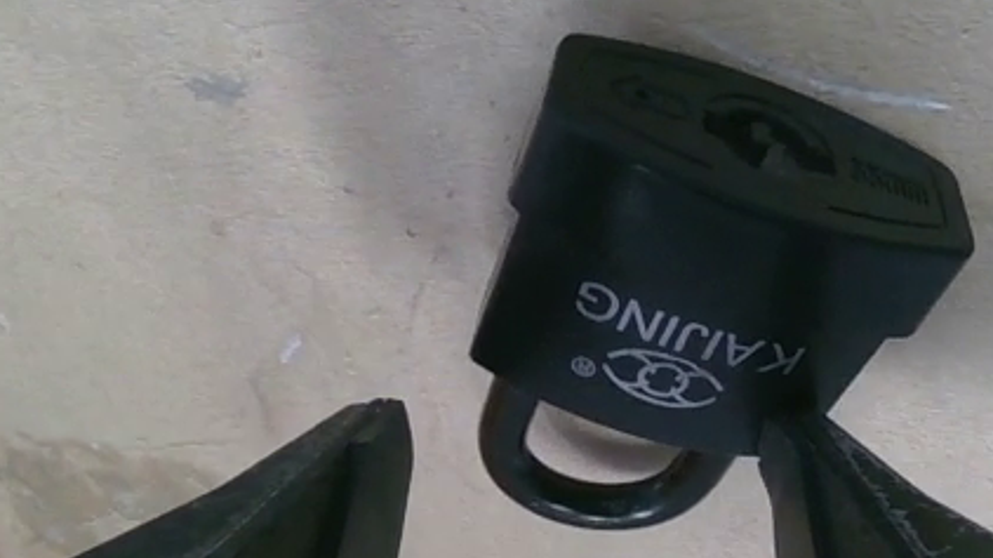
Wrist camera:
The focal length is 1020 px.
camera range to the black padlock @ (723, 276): 12.6 cm
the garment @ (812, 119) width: No garment in this image
